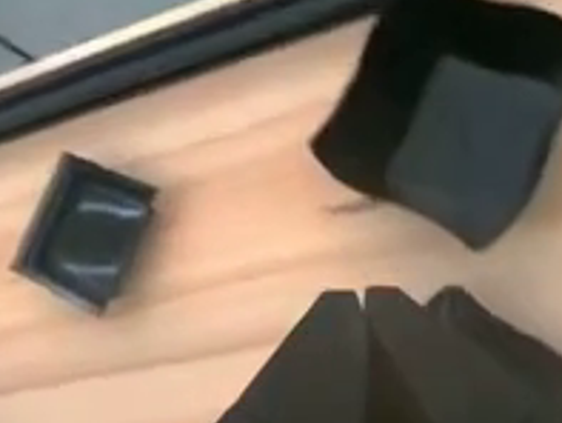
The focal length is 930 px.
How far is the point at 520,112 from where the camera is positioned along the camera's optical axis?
0.35m

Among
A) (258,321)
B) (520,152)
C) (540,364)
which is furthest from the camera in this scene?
(258,321)

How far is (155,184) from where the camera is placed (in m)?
0.43

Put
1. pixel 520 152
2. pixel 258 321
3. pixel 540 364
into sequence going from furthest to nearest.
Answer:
pixel 258 321
pixel 520 152
pixel 540 364

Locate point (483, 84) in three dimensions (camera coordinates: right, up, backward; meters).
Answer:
(0.080, 0.050, -0.363)

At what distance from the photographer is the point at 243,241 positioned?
402mm

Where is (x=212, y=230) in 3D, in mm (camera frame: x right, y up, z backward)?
(-30, -8, -411)

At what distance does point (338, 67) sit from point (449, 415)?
33.7cm

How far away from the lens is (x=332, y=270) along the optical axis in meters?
0.38

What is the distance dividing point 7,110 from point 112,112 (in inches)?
2.41

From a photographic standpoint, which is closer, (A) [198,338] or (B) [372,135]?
(B) [372,135]

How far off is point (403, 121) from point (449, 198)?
0.04m

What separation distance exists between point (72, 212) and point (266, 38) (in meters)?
0.12

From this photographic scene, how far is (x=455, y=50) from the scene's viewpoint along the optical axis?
37.0cm

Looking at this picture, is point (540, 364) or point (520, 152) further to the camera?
point (520, 152)

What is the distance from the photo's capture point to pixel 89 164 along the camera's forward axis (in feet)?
1.43

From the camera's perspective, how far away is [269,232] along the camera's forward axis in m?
0.40

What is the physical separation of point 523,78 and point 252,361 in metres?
0.16

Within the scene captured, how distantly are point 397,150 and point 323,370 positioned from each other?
0.30 metres

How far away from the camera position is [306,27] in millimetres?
408

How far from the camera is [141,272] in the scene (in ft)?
1.38

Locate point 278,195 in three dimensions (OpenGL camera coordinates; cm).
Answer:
(-0.1, 0.7, -40.0)

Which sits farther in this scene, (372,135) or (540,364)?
(372,135)
